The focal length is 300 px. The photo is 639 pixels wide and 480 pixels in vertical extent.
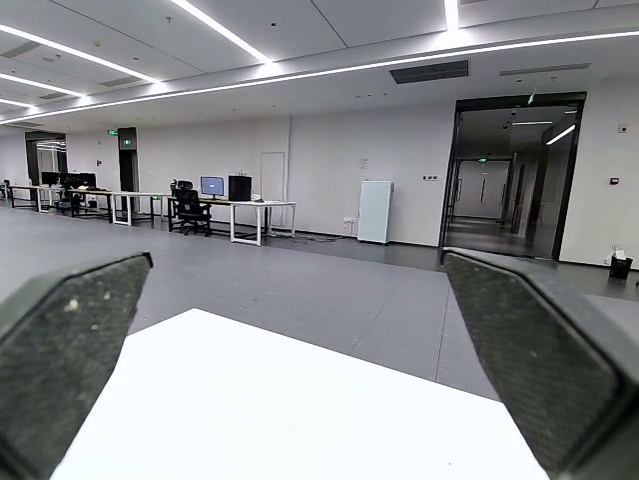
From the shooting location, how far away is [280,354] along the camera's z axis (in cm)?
46.5

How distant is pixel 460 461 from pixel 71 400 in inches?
13.81

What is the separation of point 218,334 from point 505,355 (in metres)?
0.508

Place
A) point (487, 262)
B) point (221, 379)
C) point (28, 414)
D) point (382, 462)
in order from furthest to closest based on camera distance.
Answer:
point (221, 379) → point (382, 462) → point (487, 262) → point (28, 414)

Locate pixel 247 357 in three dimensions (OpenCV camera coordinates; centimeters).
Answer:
(-9.8, 16.4, 45.7)

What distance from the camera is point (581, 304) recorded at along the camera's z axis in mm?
61

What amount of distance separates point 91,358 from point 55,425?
0.014 meters

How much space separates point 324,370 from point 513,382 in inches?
15.25

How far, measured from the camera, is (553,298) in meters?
0.061

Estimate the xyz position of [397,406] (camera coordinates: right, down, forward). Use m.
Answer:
(0.104, 0.191, 0.366)

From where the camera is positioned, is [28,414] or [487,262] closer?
[28,414]

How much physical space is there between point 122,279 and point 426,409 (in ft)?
1.266

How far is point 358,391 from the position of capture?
15.37 inches

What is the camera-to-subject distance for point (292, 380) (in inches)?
16.03

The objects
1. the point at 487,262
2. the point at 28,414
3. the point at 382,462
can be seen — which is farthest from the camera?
the point at 382,462

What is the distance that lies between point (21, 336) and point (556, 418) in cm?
10.3

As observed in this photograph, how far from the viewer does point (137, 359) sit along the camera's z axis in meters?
0.438

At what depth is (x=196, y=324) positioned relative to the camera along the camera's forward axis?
0.549 meters

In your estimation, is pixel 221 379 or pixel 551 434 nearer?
pixel 551 434

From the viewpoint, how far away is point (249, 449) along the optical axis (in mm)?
302

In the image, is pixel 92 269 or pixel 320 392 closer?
pixel 92 269

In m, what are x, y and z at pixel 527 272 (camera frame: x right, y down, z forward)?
(0.048, 0.005, 0.068)

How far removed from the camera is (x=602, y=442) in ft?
0.182
